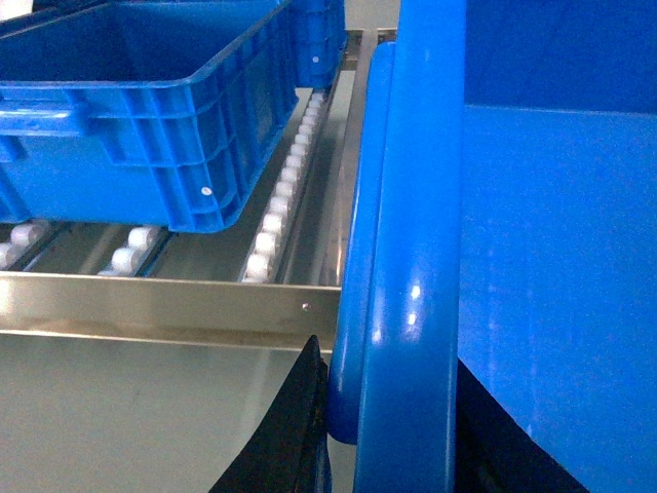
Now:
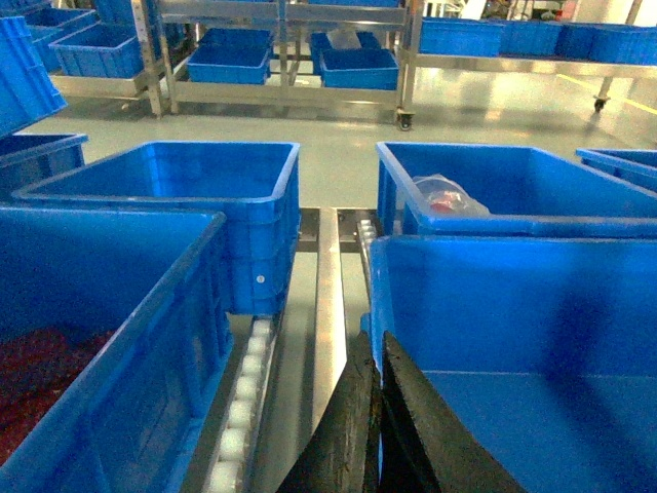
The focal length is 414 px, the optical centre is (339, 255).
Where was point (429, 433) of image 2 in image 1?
on the gripper
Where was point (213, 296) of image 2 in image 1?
[282, 53]
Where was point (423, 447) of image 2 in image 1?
on the gripper
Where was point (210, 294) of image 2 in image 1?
[280, 49]
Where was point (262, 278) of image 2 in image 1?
[316, 59]
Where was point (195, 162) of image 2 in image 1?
out of view
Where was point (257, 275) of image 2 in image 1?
[313, 56]
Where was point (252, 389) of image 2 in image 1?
[309, 129]
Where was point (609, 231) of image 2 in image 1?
out of view
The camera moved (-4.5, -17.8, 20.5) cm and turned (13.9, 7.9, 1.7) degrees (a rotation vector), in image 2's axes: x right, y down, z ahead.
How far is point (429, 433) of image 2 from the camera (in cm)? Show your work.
In image 1: it moves with the camera, so can't triangulate
Depth by eye ~ 6.9 cm
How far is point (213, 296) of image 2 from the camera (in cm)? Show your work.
In image 1: (282, 53)
Lens distortion: small
With the camera's turn undone = (282, 53) rotated by (-13.9, -7.9, -1.7) degrees = (225, 165)
Disparity in y = 165 - 296 = -131 px
Pixels from centre = 165 - 255 = -90 px
Depth = (focal length * move down - pixels from centre * move ahead) / disparity = (414 * (-17.8) - (-90) * 20.5) / (-131) = (-7369.2 - (-1845)) / (-131) = -5524.2 / (-131) = 42.2 cm
